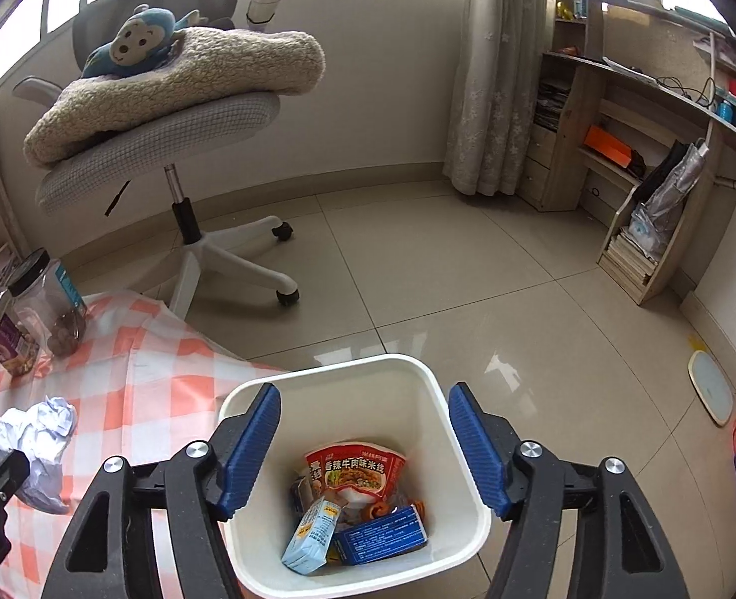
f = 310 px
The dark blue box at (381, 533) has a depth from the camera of 314 mm.
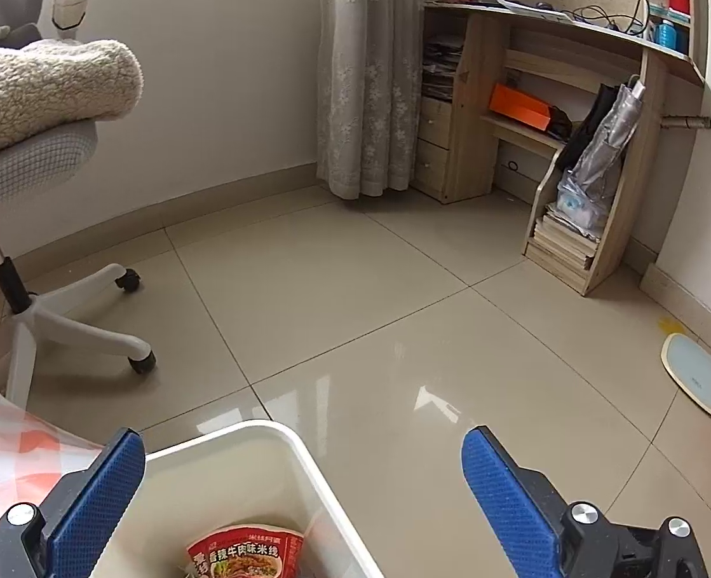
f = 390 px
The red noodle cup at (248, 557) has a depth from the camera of 362 mm.
